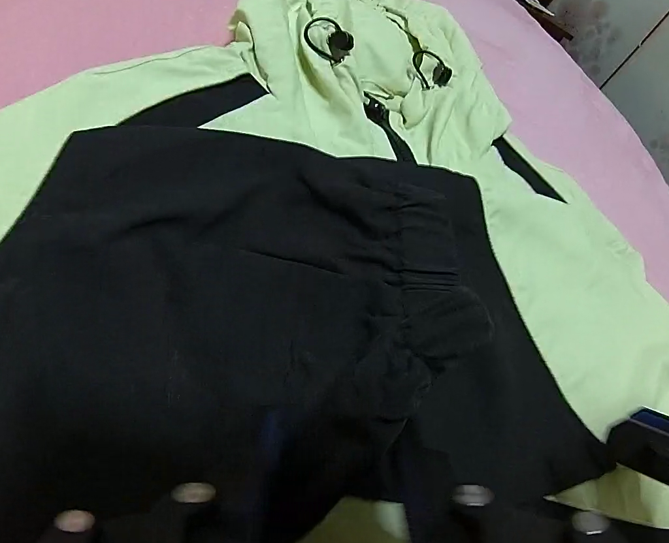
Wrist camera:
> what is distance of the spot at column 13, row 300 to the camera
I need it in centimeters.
11.5 centimeters
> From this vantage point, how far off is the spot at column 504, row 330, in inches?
7.3 inches
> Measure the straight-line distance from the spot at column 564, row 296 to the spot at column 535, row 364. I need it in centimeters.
6.1 centimeters
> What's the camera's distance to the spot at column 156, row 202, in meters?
0.150 meters
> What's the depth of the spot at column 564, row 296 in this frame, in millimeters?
219 millimeters
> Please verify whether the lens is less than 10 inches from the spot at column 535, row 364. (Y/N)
Y
